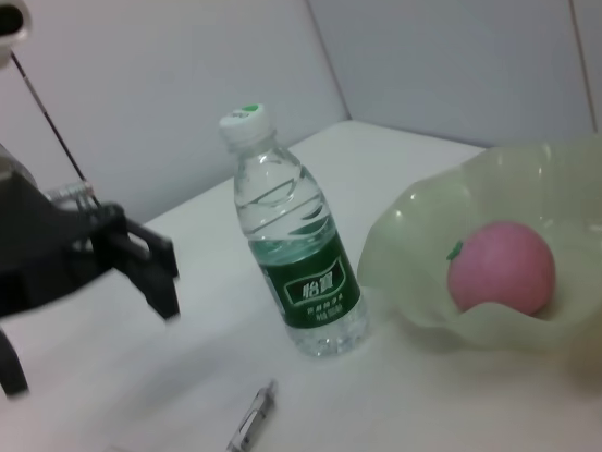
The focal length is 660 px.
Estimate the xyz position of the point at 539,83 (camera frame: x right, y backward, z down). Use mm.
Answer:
(201, -562, -121)

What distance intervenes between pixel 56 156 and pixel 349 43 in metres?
0.379

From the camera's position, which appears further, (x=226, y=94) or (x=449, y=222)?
(x=226, y=94)

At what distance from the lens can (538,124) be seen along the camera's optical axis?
58.9 cm

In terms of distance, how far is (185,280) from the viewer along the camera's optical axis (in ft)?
2.111

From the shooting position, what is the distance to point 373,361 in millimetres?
439

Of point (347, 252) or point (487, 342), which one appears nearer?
point (487, 342)

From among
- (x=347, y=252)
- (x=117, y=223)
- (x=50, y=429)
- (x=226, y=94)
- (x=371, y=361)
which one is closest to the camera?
(x=117, y=223)

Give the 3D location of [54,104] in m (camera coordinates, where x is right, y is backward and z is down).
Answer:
(-0.288, -0.771, -0.143)

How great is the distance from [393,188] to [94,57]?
0.385 meters

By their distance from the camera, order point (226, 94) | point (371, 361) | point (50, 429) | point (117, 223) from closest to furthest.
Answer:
point (117, 223) < point (371, 361) < point (50, 429) < point (226, 94)

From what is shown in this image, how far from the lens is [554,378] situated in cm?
37.2

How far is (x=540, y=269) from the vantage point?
0.398 metres

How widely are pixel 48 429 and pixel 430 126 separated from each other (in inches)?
19.27

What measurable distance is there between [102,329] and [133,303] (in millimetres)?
39

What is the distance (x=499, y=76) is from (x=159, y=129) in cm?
41.7

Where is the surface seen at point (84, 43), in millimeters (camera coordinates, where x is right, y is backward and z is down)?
(-249, -759, -211)

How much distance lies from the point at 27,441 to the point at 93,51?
453mm

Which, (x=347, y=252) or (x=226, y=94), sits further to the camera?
(x=226, y=94)

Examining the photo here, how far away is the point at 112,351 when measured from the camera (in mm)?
574

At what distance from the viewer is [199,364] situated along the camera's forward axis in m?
0.508

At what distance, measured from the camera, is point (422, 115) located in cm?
74.3

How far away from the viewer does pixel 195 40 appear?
0.802 m
